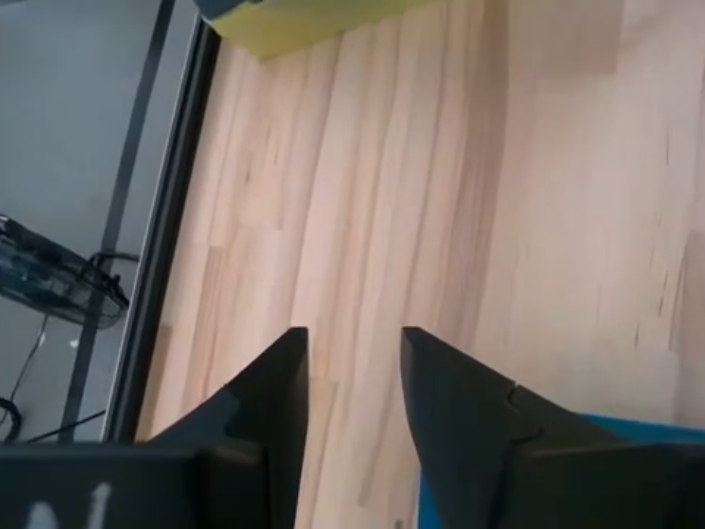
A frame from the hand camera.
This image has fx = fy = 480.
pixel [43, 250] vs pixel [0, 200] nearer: pixel [43, 250]
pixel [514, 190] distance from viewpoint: 13.4 inches
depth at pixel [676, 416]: 11.3 inches
